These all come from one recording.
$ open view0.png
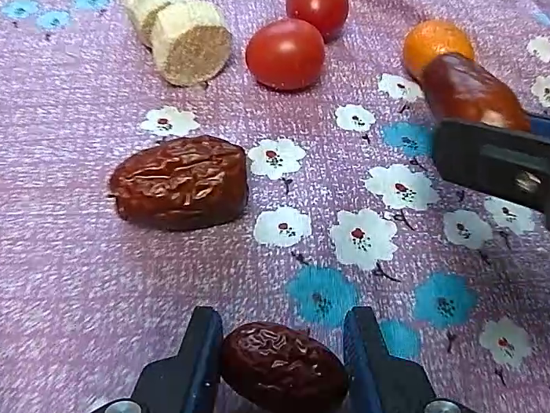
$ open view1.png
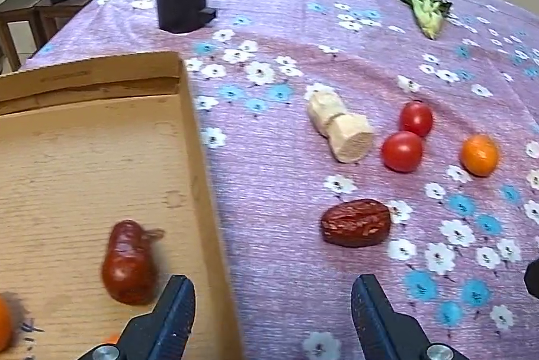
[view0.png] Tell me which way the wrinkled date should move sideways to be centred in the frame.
right

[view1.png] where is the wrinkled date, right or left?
right

